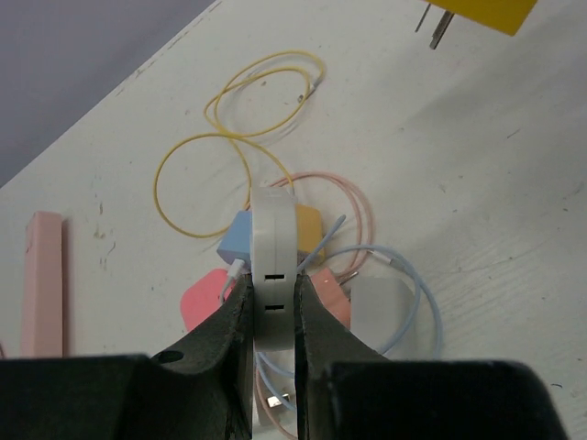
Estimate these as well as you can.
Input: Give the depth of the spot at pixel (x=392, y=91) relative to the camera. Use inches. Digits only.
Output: 12.5
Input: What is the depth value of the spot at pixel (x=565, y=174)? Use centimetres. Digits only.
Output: 23.6
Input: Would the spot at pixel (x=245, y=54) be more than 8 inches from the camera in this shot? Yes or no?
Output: yes
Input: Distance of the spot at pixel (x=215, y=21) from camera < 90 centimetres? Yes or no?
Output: yes
